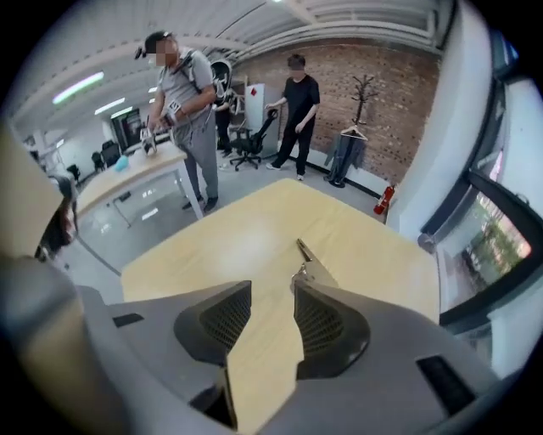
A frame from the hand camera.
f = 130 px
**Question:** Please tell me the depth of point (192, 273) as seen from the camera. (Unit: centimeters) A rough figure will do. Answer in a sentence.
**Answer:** Point (192, 273) appears at a camera distance of 22 centimeters.

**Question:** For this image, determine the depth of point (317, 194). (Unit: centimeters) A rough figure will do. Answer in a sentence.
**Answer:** The camera sees point (317, 194) at a depth of 44 centimeters.

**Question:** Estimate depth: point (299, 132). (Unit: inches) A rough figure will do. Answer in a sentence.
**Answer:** The camera sees point (299, 132) at a depth of 61 inches.

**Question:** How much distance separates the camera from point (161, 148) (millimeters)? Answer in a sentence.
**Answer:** In camera coordinates, point (161, 148) has a depth of 900 millimeters.

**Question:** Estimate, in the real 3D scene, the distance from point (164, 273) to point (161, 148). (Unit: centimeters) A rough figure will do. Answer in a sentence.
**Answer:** Going straight from point (164, 273) to point (161, 148) covers 132 centimeters.

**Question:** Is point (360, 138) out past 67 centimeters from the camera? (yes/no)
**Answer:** yes

